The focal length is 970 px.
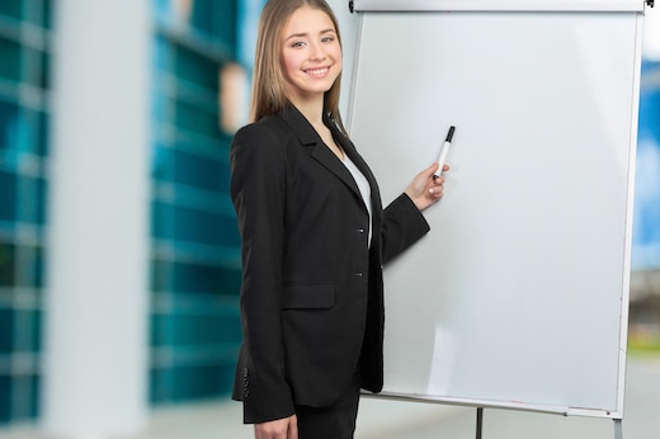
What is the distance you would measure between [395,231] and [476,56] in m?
0.50

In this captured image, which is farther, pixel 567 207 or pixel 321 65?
pixel 567 207

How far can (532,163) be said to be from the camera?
2.33 meters

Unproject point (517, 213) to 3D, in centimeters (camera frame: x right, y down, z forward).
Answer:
(45, -1, 232)

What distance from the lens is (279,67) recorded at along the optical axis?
1.92 meters

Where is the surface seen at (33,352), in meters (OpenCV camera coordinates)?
(-2.77, 1.24, 9.16)

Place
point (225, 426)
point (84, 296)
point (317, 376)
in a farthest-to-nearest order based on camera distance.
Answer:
1. point (225, 426)
2. point (84, 296)
3. point (317, 376)

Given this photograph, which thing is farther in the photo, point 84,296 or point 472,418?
point 472,418

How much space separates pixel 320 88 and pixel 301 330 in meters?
0.49

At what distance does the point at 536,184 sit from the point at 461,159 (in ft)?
0.62

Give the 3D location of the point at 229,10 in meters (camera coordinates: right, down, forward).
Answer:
(-1.23, -2.54, 11.83)

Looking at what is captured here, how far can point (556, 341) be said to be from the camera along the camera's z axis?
2281 mm

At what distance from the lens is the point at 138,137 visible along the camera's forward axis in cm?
724

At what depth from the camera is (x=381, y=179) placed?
2.37 m

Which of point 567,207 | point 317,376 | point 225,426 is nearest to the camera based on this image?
point 317,376

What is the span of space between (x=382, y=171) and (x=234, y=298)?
1005 cm

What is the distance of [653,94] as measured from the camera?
29213 millimetres

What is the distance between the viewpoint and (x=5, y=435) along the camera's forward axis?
8525 millimetres

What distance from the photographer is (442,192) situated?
7.65 feet

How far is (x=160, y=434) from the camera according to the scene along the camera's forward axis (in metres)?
8.57

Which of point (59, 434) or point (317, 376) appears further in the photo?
point (59, 434)

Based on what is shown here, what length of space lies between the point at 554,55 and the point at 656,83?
29.0 m

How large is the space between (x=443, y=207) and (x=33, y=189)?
24.7ft
